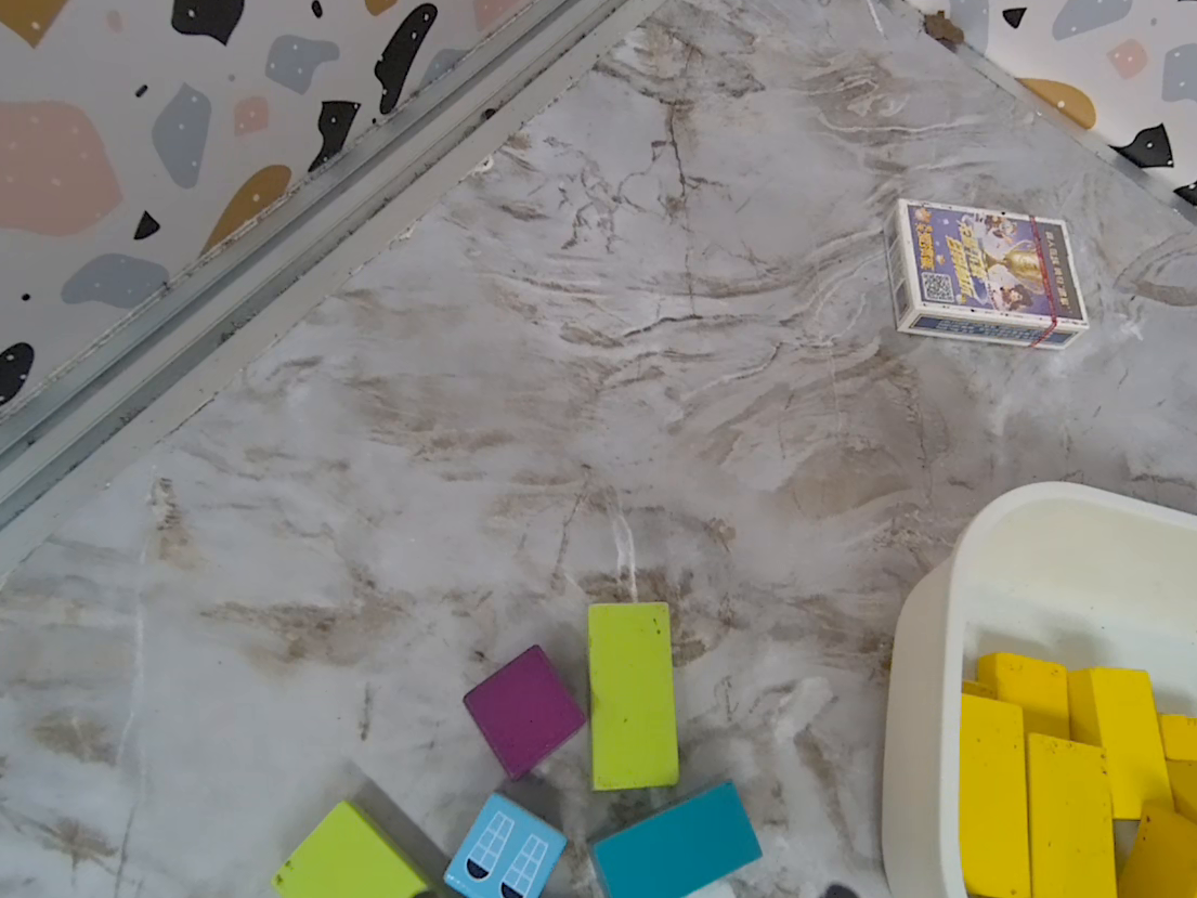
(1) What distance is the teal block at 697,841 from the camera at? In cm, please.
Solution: about 22.9 cm
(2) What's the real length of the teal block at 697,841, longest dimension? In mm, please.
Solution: about 48 mm
